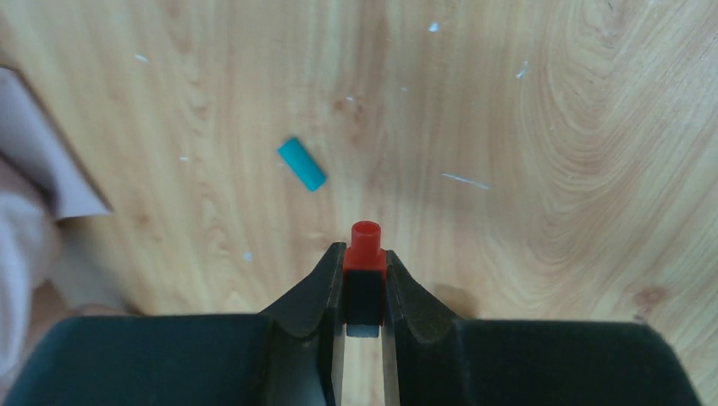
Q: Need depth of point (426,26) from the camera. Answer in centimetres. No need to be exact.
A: approximately 15 centimeters
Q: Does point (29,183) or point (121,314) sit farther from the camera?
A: point (121,314)
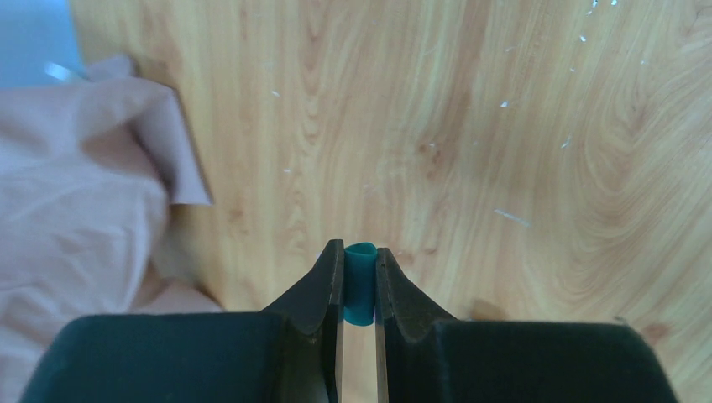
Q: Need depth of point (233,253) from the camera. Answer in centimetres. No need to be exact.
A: approximately 40 centimeters
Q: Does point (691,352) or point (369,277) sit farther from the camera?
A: point (691,352)
